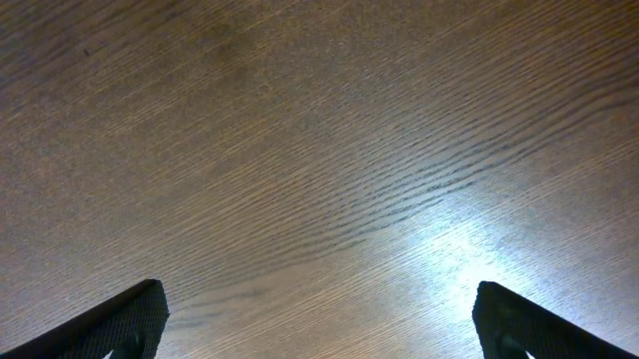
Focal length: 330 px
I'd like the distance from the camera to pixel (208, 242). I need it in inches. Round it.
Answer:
I'd estimate 8 in.
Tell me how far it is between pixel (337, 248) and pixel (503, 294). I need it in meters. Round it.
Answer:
That's roughly 0.14 m.
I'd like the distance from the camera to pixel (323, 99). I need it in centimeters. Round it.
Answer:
About 19 cm from the camera.
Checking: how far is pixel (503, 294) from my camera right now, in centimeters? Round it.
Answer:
That's 8 cm.
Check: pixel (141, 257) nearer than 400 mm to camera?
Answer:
Yes.
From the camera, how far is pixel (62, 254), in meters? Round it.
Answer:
Looks like 0.20 m.
